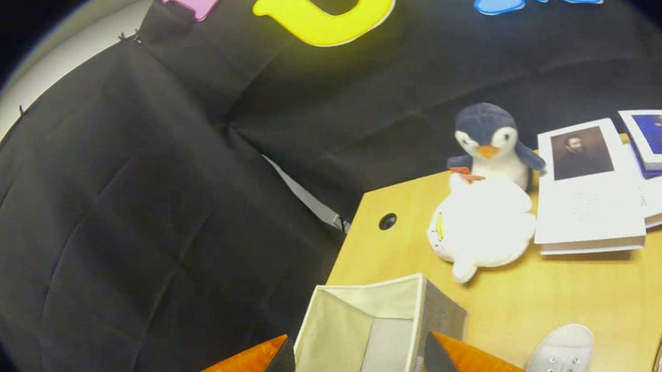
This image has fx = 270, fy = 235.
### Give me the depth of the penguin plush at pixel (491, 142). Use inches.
It's 14.3 in away.

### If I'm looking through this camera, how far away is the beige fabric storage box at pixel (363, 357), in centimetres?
That's 40.7 cm.

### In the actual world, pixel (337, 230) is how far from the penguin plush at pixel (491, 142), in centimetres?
It's about 91.0 cm.

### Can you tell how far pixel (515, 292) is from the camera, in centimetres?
About 31.5 cm from the camera.

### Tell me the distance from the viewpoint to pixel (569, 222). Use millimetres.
Close to 266 mm.

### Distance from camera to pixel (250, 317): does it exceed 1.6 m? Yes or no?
No

